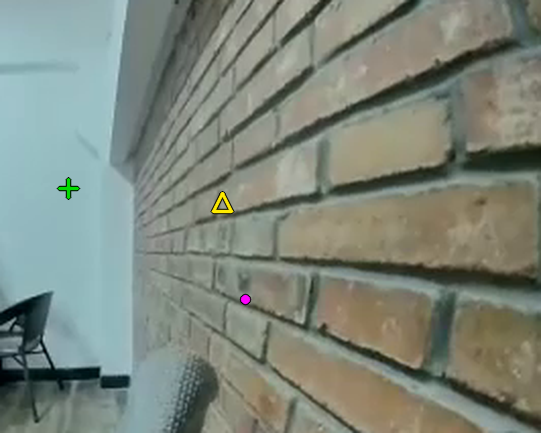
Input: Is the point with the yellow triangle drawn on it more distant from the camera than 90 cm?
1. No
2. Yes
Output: 1.
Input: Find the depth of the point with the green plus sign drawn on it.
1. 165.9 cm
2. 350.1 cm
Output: 1.
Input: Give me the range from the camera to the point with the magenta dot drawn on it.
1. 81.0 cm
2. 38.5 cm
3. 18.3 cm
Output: 2.
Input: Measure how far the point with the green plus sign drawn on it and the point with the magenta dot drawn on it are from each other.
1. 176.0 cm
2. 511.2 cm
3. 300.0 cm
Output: 1.
